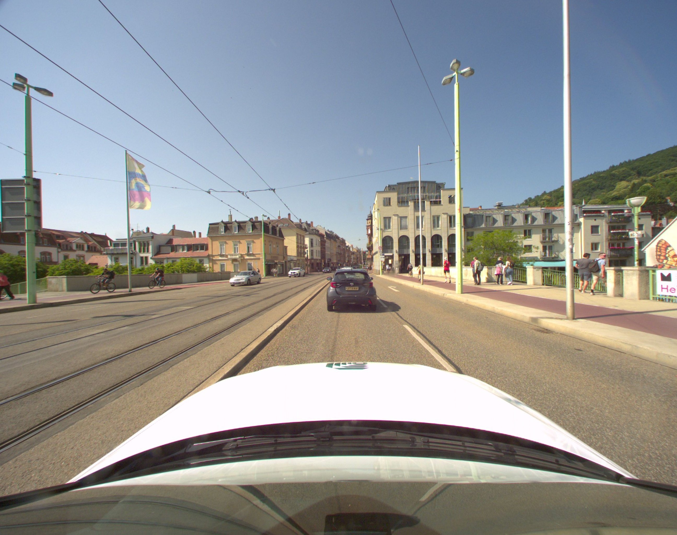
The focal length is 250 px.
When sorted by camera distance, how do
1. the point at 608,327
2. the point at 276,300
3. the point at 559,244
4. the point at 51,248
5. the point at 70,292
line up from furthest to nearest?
the point at 51,248
the point at 559,244
the point at 70,292
the point at 276,300
the point at 608,327

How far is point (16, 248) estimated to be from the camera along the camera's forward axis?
57.6 meters

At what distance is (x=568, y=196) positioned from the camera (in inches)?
242

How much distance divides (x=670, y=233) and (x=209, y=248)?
6968cm

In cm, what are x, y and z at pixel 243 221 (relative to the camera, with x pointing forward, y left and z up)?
(5246, 2066, 910)

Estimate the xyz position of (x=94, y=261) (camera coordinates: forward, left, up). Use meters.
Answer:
(65.74, 64.56, 1.25)

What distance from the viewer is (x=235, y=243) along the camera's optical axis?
159 ft

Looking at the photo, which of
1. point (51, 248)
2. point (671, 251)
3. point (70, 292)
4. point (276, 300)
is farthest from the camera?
point (51, 248)

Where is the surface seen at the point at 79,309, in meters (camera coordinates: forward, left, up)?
(11.27, 11.76, -1.89)

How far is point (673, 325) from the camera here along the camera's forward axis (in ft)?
17.1

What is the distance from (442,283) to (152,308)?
16815mm

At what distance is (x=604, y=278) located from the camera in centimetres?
1001

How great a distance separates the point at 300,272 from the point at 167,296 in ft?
90.1

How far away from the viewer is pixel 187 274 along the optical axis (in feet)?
98.2

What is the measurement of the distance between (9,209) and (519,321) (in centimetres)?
2263

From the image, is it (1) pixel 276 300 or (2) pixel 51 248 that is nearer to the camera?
(1) pixel 276 300

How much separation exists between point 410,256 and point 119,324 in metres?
41.8

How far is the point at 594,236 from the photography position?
41.0m

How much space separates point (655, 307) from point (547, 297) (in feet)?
9.20

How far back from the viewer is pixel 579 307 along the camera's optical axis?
24.8 feet

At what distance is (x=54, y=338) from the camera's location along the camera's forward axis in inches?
224

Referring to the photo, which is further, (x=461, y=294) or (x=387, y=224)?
(x=387, y=224)

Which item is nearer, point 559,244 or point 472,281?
point 472,281
